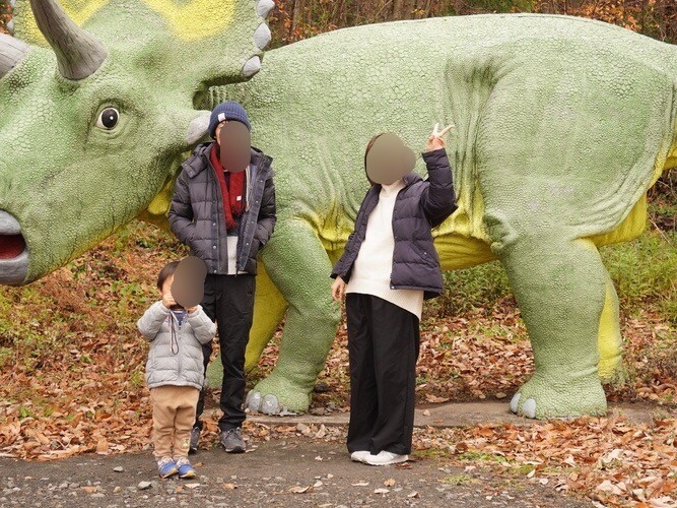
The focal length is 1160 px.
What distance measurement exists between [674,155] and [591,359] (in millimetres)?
1364

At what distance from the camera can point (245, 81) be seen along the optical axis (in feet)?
22.1

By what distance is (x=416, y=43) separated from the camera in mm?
7030

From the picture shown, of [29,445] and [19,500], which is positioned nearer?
[19,500]

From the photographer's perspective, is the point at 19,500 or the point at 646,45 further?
the point at 646,45

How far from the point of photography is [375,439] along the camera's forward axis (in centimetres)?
585

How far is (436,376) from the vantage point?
854 cm

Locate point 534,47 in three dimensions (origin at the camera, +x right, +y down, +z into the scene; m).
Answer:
(1.16, -1.22, 6.84)

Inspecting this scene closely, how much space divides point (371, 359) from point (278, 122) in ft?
5.52

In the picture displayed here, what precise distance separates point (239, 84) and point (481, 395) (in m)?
2.60

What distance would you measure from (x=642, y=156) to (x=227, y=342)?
273cm

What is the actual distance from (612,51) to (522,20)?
589 millimetres

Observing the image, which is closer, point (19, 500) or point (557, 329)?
point (19, 500)

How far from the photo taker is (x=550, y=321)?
674 centimetres

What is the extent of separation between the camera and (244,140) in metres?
5.93

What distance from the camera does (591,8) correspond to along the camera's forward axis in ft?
40.2

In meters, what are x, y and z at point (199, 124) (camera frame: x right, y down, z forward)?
(-0.75, -0.70, 6.22)

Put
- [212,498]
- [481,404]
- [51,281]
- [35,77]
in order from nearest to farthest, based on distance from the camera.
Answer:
[212,498]
[35,77]
[481,404]
[51,281]

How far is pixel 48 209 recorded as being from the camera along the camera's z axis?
5.95m

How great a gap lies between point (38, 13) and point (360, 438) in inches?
105

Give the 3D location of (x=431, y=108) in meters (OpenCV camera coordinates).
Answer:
(0.56, -0.87, 6.88)

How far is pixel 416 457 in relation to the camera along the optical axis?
19.6 ft

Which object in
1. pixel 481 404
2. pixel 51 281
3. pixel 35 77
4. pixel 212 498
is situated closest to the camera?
pixel 212 498
